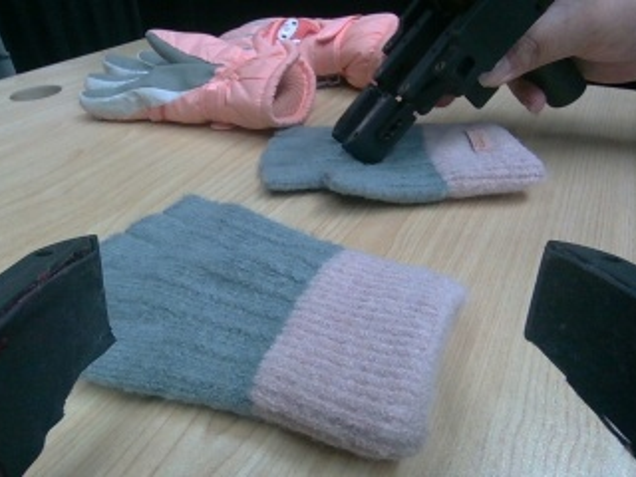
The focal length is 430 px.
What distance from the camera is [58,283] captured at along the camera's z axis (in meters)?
0.072

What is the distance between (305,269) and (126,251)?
0.084 m

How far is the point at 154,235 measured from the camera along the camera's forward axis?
0.201 m

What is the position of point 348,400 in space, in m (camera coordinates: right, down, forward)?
(0.009, 0.047, 0.126)

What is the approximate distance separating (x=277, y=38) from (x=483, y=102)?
0.226 meters

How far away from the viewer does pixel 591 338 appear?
0.081 meters

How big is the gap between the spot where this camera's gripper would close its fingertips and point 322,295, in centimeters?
5.1

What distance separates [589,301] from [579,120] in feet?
1.041

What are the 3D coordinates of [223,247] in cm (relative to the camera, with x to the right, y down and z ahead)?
(-4.4, 0.4, 19.5)

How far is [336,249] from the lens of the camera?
0.190m

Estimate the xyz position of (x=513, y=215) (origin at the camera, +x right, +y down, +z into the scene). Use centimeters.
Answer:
(10.2, -1.2, 23.7)

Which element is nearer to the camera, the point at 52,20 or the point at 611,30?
the point at 611,30

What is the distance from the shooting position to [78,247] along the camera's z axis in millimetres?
81

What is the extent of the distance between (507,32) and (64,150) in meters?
0.295

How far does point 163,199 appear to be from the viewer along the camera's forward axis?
0.807 ft

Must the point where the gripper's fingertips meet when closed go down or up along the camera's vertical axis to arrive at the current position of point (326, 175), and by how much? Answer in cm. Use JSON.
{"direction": "up", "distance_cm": 4.3}

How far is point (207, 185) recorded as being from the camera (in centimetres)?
26.0

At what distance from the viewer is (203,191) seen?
0.254 metres

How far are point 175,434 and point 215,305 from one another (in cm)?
4.8

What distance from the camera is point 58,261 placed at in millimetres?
75

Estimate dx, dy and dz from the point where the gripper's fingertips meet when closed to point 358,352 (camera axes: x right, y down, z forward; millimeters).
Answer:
(14, 29, 25)

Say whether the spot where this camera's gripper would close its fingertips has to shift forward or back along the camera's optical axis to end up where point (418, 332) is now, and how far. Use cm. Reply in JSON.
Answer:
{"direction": "forward", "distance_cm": 3.0}

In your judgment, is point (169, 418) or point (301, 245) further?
point (301, 245)

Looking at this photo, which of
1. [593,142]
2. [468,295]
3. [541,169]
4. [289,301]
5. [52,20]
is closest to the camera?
[289,301]

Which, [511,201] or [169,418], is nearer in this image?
[169,418]

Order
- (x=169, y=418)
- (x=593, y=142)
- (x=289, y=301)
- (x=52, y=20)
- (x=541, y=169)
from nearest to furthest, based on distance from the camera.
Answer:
(x=169, y=418), (x=289, y=301), (x=541, y=169), (x=593, y=142), (x=52, y=20)

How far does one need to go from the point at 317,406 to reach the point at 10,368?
8.6cm
